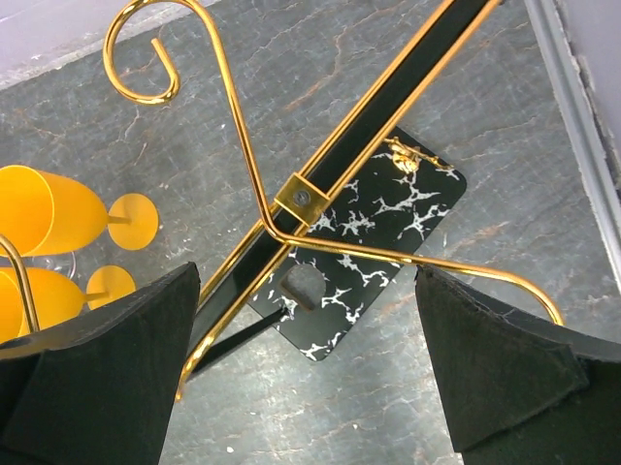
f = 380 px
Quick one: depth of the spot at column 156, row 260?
about 0.485 m

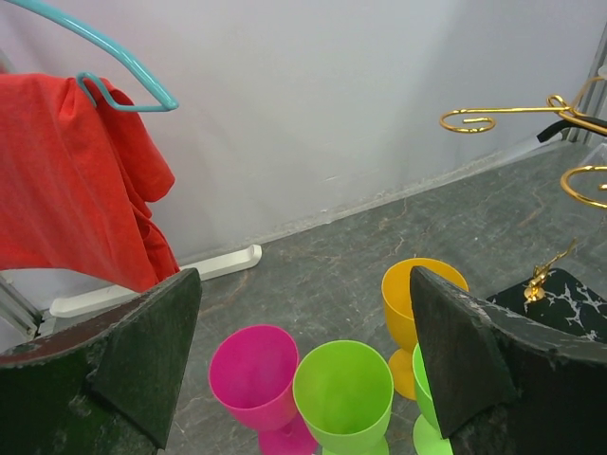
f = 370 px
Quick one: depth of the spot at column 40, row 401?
about 0.060 m

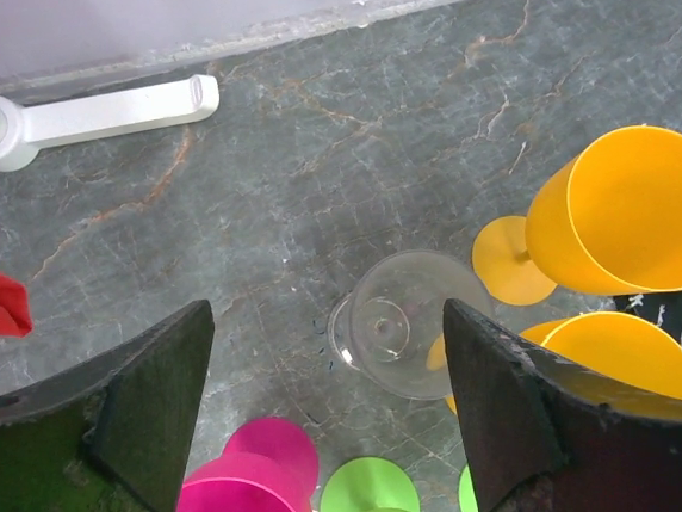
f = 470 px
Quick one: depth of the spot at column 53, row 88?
about 0.387 m

